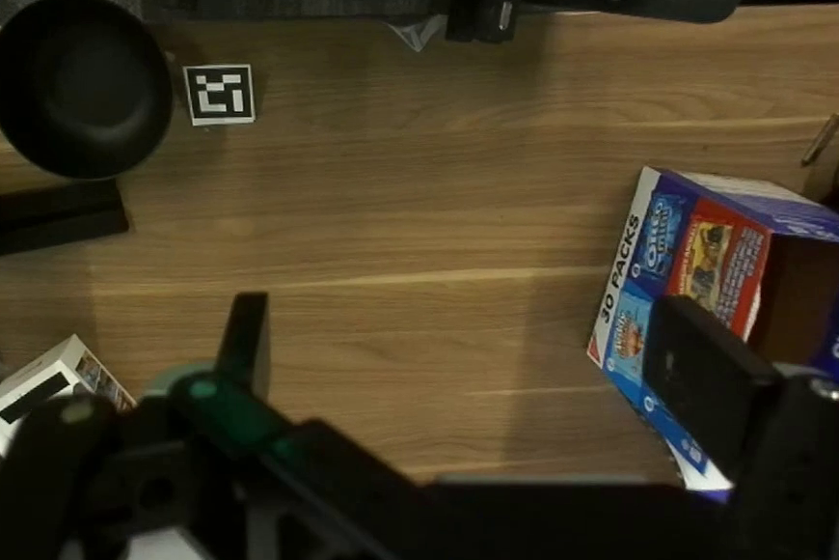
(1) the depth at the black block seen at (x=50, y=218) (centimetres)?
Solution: Approximately 76.5 cm.
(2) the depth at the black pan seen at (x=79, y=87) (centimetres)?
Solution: Approximately 72.0 cm.
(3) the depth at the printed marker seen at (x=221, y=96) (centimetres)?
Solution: Approximately 71.8 cm.
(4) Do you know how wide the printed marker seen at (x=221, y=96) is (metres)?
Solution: Approximately 0.067 m.
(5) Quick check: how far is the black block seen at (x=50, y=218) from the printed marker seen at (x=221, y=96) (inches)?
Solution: Approximately 9.2 in.
